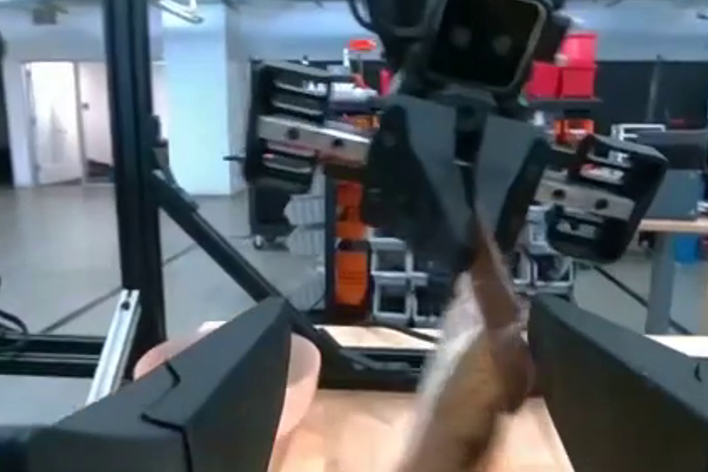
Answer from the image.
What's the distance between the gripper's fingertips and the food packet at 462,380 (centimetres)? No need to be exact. about 3cm
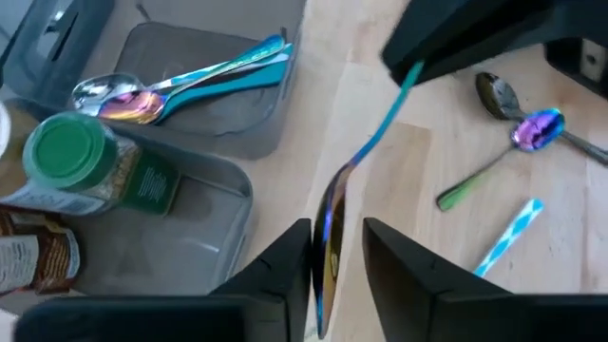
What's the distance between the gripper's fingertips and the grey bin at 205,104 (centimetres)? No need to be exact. about 23cm
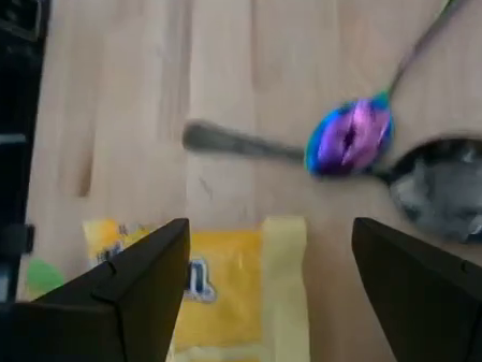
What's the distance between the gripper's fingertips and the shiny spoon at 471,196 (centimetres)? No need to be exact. about 7cm
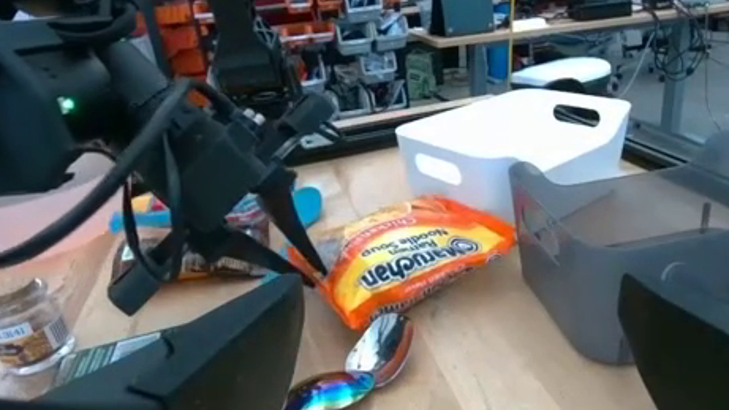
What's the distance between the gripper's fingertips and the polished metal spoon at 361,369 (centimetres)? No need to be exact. about 20cm
